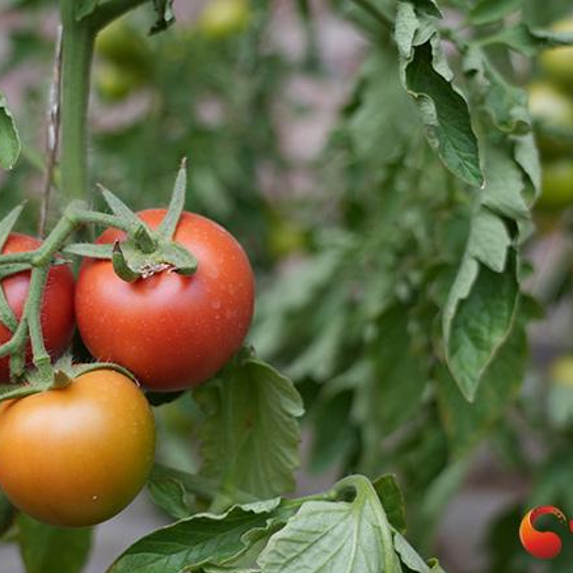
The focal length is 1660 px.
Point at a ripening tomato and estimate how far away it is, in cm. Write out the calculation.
Pixel: (169, 308)
Endpoints: (87, 344), (252, 273)
Size in pixels = sqrt((252 - 87)^2 + (344 - 273)^2) = 180 px
Physical size: about 6.8 cm
Distance = focal length * physical size / size in pixels = 1660 * 6.8 / 180 = 62.7 cm
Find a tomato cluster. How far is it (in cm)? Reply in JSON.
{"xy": [78, 417], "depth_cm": 59.8}
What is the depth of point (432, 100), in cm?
59.6
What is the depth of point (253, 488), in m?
0.691
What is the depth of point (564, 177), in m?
1.096
